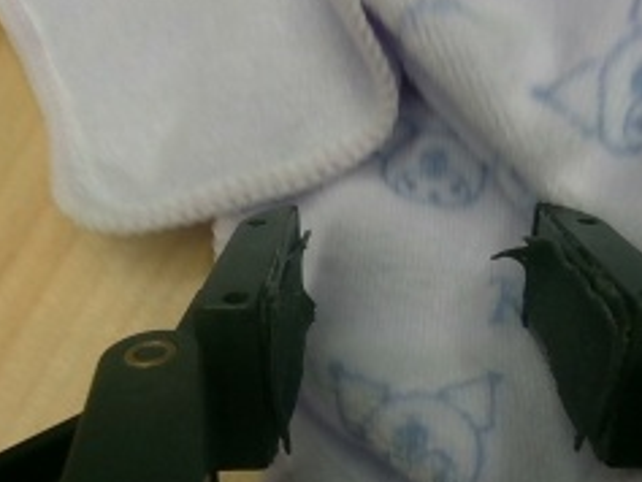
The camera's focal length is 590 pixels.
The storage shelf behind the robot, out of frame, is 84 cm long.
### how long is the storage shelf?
The storage shelf is 84 cm long.

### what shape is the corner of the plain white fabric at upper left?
It's a rounded corner.

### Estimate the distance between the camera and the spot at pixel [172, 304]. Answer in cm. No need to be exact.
12

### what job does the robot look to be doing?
Probably picking up or handling fabric

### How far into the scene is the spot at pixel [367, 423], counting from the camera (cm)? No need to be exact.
8

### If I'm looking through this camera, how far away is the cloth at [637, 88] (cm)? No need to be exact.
8

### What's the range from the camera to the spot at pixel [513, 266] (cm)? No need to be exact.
9

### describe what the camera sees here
A dark two-jaw gripper with worn pads is open over white fabric with blue cartoon animal prints, lying on a light wood-grain surface.

